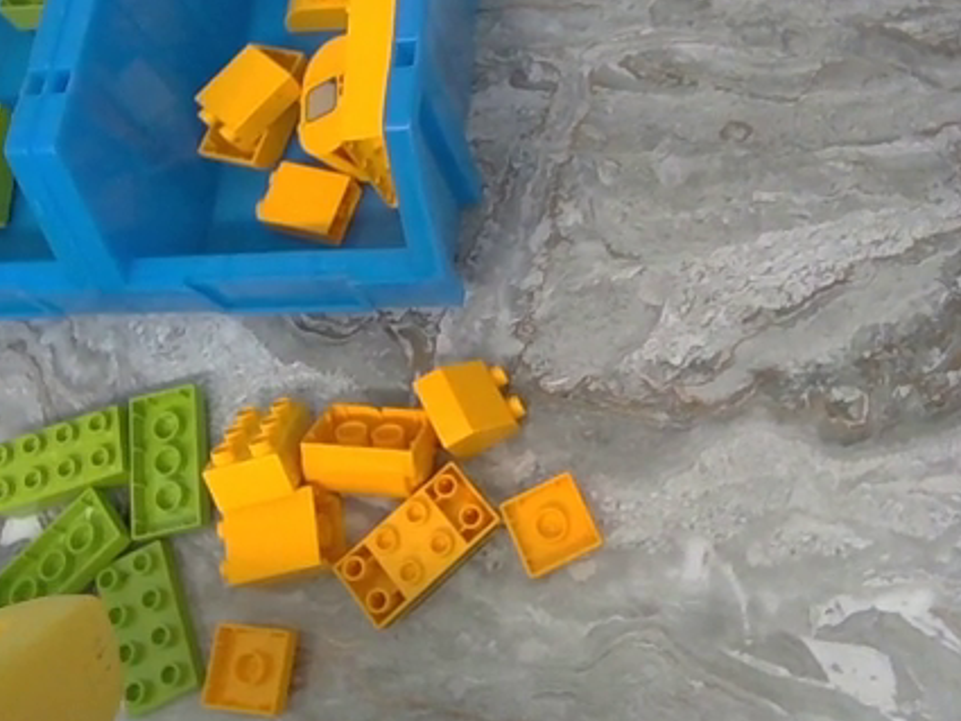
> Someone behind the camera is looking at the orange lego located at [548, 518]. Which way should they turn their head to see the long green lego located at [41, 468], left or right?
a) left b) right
a
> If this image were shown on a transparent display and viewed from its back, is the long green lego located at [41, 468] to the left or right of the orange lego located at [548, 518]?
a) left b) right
b
